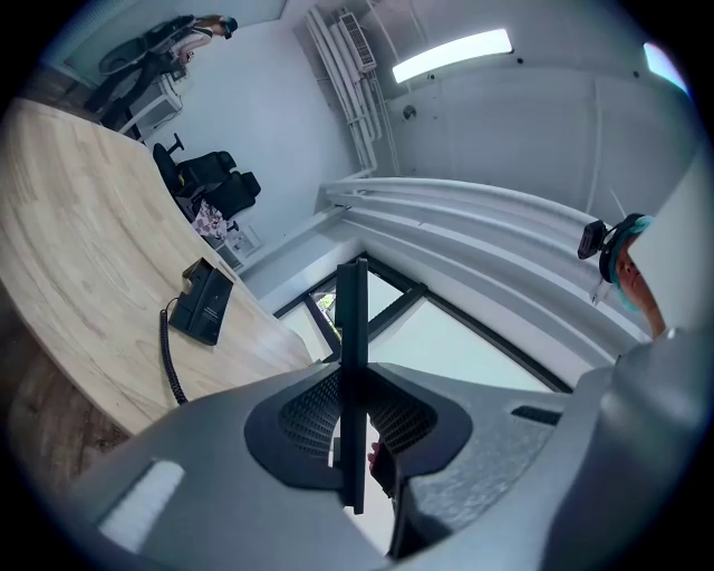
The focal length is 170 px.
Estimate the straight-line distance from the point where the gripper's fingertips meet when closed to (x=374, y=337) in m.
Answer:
1.276

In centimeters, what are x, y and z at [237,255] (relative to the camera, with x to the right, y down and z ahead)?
(-151.9, -35.2, 191.1)

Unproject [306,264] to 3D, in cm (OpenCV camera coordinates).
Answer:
(-54.9, -20.7, 185.0)

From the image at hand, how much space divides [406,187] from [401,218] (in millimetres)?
388

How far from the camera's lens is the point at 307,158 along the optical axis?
7.134 ft

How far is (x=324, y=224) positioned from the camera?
255.6 cm

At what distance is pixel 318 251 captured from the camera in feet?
6.539

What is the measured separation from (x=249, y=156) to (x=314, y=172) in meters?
0.980

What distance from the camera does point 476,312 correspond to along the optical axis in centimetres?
106.7

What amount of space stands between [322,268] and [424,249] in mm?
1104

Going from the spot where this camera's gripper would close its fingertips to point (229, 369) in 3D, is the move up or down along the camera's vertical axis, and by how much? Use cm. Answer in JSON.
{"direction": "down", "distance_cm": 15.9}

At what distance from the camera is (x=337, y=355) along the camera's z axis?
4.048 ft

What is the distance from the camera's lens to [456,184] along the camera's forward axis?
0.854 metres

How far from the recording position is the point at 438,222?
3.695 ft

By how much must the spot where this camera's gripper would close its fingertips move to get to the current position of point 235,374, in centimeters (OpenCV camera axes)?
(-30.9, 17.6, 23.5)

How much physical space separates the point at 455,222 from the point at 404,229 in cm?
62.6

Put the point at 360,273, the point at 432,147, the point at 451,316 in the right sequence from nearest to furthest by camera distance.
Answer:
the point at 360,273 < the point at 451,316 < the point at 432,147

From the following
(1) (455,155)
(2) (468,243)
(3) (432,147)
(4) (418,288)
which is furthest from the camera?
(3) (432,147)

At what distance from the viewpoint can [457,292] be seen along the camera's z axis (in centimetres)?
112.4

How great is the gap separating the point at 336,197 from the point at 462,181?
69.82 inches

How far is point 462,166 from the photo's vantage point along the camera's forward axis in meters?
1.710

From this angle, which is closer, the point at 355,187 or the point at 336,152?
the point at 355,187

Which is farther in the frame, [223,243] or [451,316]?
[223,243]

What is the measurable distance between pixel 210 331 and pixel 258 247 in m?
2.410

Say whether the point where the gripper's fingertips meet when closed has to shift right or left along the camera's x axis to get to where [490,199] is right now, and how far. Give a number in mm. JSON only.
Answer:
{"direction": "right", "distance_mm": 720}

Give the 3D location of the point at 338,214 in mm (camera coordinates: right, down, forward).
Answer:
(-265, -1095, 2579)

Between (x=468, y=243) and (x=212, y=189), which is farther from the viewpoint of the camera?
(x=212, y=189)
